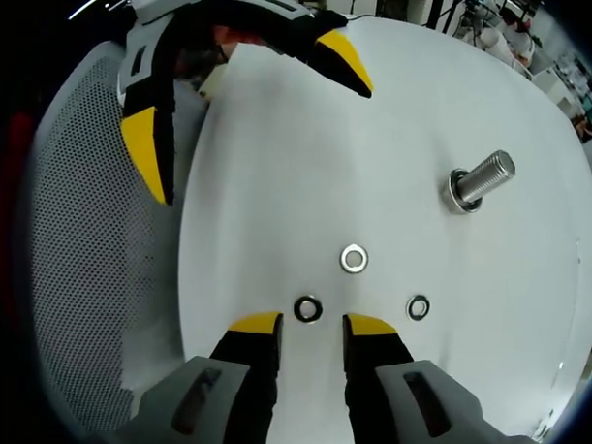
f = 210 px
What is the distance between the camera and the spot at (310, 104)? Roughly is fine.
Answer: 171 millimeters
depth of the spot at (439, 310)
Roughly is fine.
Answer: 116 millimeters
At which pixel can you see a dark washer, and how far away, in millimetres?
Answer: (306, 309), 131 millimeters
